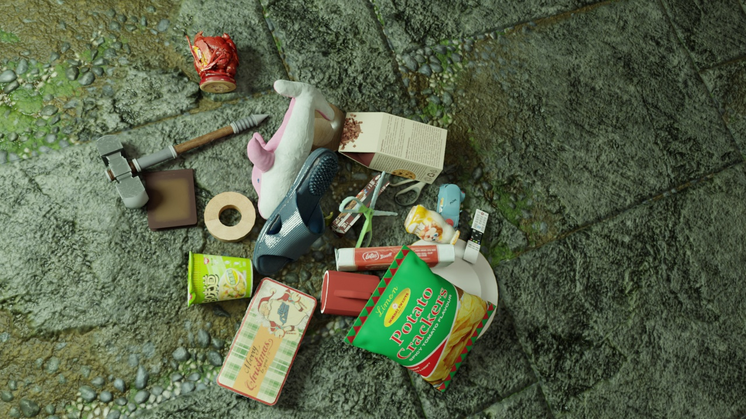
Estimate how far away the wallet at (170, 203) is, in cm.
100.8
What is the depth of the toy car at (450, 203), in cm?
111.4
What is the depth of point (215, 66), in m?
1.00
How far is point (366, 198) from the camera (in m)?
1.05
